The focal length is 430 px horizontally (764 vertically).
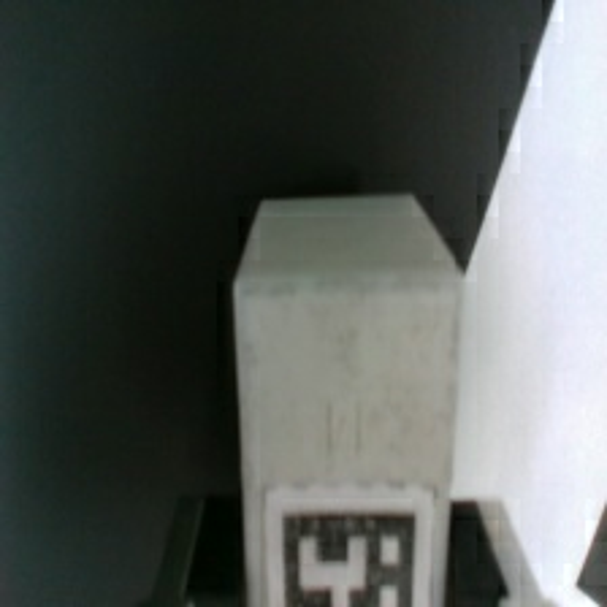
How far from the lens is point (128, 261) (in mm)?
103

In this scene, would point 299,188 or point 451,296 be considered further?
point 299,188

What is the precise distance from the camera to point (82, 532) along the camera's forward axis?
11.1 centimetres

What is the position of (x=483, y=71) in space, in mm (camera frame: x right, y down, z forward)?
(43, -31, 104)

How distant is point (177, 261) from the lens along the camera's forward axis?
0.104m

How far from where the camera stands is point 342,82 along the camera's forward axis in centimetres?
10.2

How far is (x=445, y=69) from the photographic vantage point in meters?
0.103

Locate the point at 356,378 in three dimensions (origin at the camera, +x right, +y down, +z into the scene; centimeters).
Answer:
(0.7, 0.7, 6.3)

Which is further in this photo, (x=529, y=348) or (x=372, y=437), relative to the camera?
(x=529, y=348)

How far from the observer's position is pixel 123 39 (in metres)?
0.097

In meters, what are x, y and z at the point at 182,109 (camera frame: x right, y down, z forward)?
(-0.029, -0.025, 0.100)

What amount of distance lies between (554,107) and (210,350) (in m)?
0.092

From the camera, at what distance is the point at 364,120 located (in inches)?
4.06

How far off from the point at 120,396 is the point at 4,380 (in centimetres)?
2.7

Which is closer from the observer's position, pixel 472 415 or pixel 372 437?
pixel 372 437

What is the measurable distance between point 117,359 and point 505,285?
0.322 feet

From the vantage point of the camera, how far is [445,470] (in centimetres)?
6.7

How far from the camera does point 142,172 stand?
0.331 ft

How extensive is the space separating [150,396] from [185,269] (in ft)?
0.068

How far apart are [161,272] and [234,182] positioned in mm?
22
